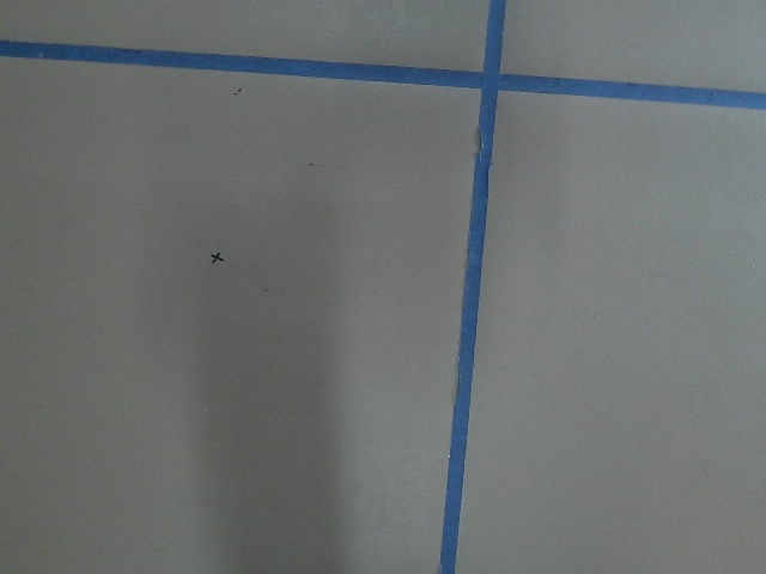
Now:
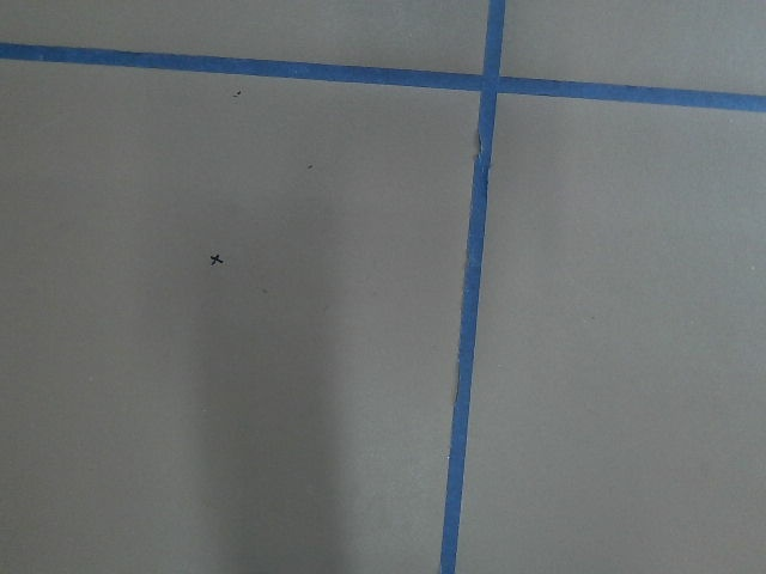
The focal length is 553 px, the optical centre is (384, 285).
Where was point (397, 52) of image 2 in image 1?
[398, 49]
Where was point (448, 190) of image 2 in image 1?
[448, 188]
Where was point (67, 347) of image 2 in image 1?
[67, 345]
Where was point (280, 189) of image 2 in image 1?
[280, 187]
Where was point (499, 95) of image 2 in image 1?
[500, 92]
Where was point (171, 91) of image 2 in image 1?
[171, 89]
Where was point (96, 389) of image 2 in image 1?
[96, 387]
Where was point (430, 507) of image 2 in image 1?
[430, 506]
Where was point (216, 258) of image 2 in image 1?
[216, 257]
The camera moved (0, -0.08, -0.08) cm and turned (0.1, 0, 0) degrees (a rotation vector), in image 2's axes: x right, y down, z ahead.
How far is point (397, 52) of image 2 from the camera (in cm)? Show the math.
In image 1: (398, 49)
Lens distortion: small
Corrected for the turn = (398, 49) rotated by (-0.1, 0, 0) degrees = (398, 50)
Disparity in y = 50 − 52 = -2 px, too small to triangulate
Depth ≈ 35.0 cm
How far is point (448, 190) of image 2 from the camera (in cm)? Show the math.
In image 1: (448, 188)
Lens distortion: small
Corrected for the turn = (448, 188) rotated by (-0.1, 0, 0) degrees = (448, 189)
Disparity in y = 189 − 190 = -1 px, too small to triangulate
Depth ≈ 35.5 cm
